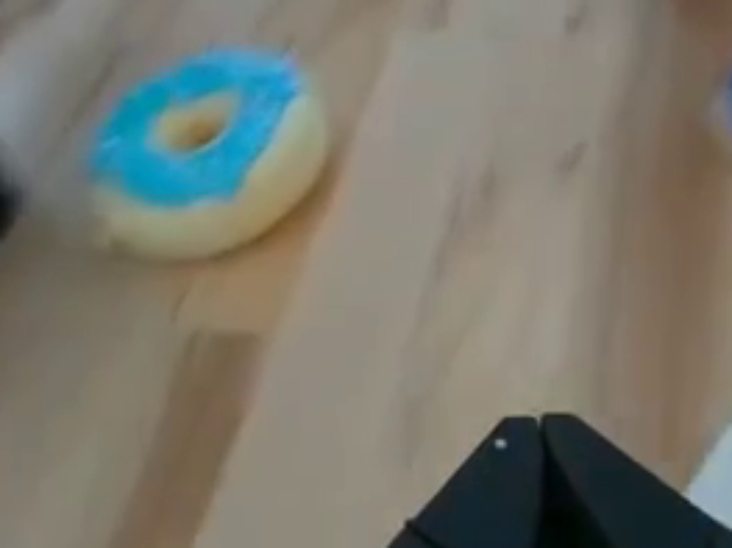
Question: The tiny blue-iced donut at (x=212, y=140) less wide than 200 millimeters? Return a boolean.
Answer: True

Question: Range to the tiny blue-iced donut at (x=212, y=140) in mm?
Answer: 301

